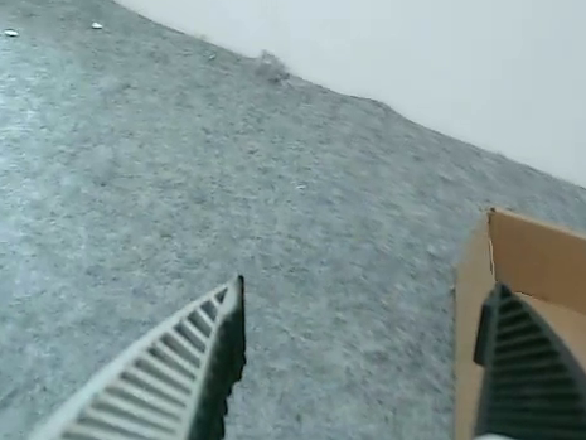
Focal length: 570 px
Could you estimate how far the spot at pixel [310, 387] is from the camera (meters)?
Looks like 0.267 meters.

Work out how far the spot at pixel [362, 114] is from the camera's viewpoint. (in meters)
It's about 0.469 meters away.

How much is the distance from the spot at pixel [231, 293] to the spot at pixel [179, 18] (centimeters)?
Looks like 45.4 centimeters.

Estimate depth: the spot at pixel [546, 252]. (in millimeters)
It's about 318 millimeters away.

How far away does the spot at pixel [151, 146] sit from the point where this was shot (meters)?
Somewhere near 0.383 meters.

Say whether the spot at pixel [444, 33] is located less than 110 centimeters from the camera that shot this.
Yes.

